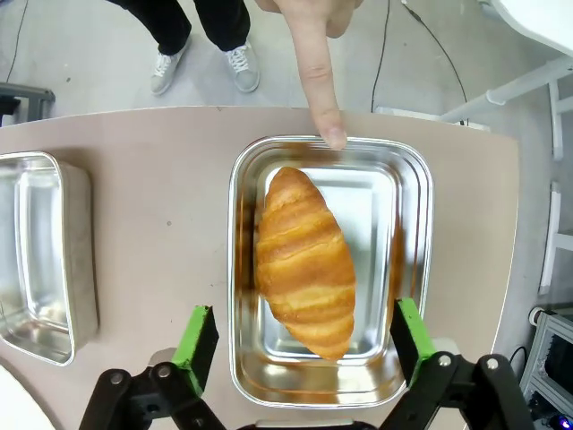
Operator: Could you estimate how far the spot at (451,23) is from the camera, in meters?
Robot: 1.015 m
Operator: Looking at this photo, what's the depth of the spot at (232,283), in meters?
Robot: 0.199 m
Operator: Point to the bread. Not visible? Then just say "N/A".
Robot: (303,261)
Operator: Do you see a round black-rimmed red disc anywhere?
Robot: no
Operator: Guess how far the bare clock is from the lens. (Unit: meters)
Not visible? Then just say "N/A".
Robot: N/A
